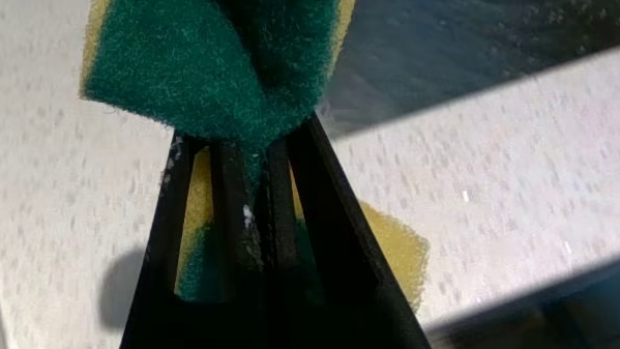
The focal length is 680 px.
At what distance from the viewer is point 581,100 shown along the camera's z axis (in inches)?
15.12

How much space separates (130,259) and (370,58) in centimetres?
40.6

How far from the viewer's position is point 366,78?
645mm

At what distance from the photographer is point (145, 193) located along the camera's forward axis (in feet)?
1.036

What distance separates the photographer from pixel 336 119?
0.623 m

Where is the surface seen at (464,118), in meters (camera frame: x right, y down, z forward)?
(0.078, -0.030, 0.368)

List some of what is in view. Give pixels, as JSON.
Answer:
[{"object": "green-and-yellow sponge", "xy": [227, 22]}]

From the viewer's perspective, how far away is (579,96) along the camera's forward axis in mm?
385

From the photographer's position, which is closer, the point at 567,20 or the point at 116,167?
the point at 116,167

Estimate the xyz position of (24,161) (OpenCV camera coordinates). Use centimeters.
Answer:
(-14.0, -0.6, 31.2)

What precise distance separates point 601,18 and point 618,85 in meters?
0.346

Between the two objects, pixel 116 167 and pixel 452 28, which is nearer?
pixel 116 167

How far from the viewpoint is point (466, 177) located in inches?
13.95

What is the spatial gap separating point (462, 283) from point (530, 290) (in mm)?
32

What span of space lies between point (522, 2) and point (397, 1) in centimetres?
12.1

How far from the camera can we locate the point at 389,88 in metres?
0.642

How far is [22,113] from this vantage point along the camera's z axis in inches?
12.65
